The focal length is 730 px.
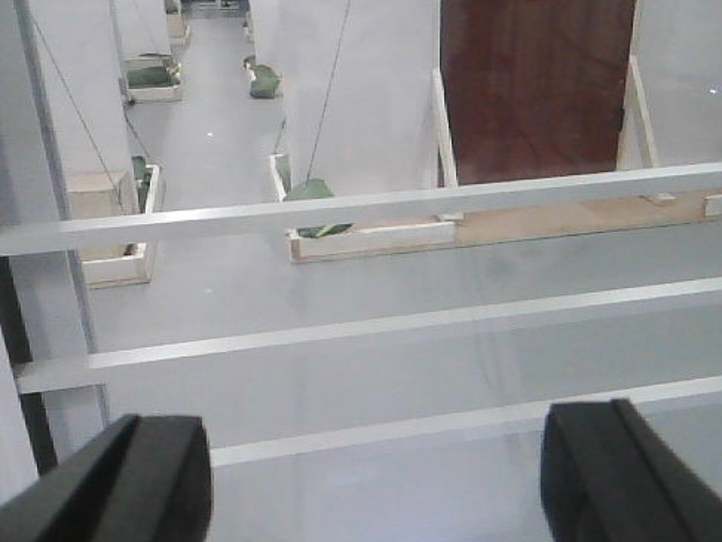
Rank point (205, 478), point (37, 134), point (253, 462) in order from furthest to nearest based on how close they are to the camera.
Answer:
1. point (253, 462)
2. point (37, 134)
3. point (205, 478)

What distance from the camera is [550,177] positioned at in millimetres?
375

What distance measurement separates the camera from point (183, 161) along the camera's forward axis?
1.347 ft

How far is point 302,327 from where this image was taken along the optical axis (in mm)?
371

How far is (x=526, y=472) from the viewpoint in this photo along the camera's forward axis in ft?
1.435

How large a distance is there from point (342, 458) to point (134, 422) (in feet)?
1.014

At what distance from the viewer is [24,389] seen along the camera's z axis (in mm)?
351

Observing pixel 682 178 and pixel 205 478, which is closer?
pixel 205 478

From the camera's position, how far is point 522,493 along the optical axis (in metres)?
0.442

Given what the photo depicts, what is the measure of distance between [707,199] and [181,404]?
29.4 cm

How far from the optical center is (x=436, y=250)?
1.223 ft

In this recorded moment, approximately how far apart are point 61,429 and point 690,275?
34.1 cm

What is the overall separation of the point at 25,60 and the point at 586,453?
306mm

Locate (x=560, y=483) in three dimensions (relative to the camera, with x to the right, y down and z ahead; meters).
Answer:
(0.028, 0.030, 0.102)

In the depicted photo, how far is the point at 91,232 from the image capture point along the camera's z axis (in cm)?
32.7

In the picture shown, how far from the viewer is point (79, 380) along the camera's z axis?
35.2 centimetres

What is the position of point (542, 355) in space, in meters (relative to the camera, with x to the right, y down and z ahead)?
(0.101, 0.047, 0.405)

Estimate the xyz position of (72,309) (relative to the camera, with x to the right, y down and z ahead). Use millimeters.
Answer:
(-135, 18, 347)

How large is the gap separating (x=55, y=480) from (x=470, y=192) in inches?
11.30

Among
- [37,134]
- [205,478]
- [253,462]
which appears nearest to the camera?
[205,478]

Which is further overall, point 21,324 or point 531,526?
point 531,526

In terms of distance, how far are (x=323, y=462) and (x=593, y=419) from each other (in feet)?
1.045

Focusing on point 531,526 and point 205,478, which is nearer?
point 205,478
